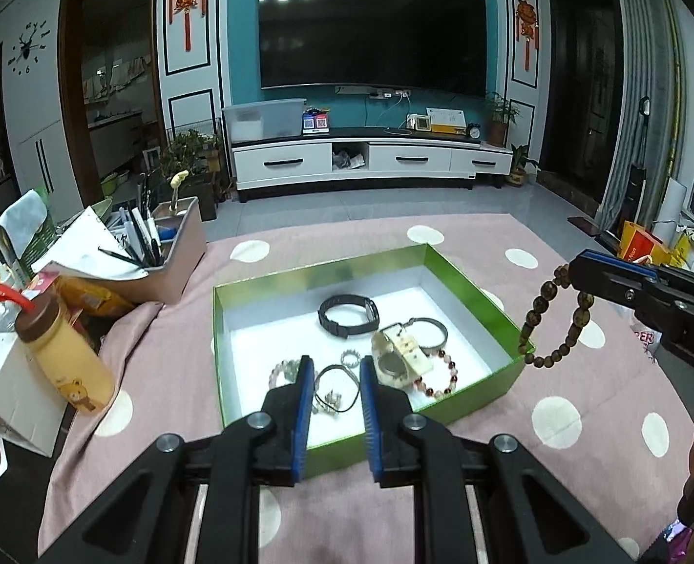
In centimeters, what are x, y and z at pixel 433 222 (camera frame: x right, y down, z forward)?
(17.5, -12.0, 58.4)

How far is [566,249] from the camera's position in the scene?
4.719 ft

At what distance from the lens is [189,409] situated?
0.260 meters

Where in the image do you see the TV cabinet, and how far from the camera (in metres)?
(369, 161), 1.802 metres

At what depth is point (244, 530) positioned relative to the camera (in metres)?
0.040

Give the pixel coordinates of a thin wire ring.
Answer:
(335, 388)

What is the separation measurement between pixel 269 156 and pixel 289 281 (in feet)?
5.081

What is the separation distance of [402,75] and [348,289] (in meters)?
1.990

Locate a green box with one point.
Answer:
(477, 286)

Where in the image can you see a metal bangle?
(428, 330)

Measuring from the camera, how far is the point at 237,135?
1.539 meters

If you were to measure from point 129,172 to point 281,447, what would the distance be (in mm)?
3816

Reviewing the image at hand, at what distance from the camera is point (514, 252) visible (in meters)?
0.517

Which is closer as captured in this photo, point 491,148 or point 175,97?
point 175,97

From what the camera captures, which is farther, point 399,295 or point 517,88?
point 517,88

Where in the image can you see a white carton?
(8,393)

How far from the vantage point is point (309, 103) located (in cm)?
177.6

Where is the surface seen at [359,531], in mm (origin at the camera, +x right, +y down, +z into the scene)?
(13, 197, 177)

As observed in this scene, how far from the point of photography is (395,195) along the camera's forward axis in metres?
1.889

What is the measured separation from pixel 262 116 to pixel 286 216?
2.067 feet

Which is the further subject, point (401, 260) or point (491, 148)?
point (491, 148)

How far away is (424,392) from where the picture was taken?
286 mm

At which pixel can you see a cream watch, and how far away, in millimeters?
(401, 357), 260 millimeters
